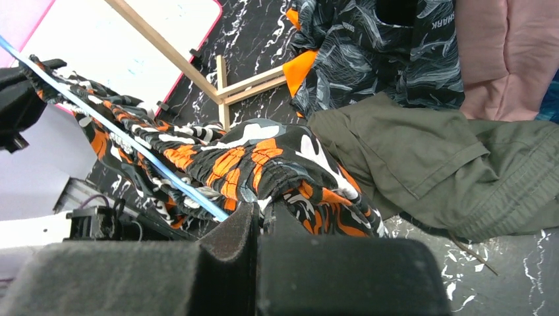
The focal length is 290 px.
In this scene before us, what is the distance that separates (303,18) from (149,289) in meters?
0.560

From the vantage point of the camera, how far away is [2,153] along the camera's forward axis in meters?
0.647

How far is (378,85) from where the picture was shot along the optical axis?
50.6 cm

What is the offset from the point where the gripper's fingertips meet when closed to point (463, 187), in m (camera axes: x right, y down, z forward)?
(0.231, 0.015, 0.196)

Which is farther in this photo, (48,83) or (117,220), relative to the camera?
(117,220)

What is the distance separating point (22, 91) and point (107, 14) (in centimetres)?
49.0

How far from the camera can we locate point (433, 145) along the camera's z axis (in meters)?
0.378

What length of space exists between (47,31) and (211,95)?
0.389m

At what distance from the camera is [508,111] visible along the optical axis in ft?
1.303

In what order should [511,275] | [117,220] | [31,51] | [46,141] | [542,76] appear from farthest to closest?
1. [46,141]
2. [31,51]
3. [117,220]
4. [511,275]
5. [542,76]

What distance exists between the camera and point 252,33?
714mm

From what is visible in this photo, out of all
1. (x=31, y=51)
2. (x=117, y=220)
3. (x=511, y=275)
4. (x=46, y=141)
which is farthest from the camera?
(x=46, y=141)

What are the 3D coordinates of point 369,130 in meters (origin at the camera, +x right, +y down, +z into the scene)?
(0.133, -0.045, 0.425)

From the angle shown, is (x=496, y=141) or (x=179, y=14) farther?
(x=179, y=14)

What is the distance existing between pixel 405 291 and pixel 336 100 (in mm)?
536

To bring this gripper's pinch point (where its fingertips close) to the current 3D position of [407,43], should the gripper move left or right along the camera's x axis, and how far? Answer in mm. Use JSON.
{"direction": "right", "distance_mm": 158}

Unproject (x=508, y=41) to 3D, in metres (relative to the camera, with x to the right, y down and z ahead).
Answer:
(0.240, -0.126, 0.297)

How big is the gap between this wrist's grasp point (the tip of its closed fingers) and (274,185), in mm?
17

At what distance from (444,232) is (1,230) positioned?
0.707 meters

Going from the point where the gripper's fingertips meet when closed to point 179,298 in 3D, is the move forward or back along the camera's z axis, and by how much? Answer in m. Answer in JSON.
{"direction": "back", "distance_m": 0.118}

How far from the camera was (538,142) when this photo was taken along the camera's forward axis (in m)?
0.339

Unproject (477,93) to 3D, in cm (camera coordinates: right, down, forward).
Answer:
(28.7, -9.9, 41.1)

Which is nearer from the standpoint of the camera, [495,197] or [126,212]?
[495,197]

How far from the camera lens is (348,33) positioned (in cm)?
44.0

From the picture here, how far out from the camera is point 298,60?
0.565 metres

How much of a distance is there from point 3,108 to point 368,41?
0.415 meters

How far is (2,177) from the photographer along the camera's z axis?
2.166 feet
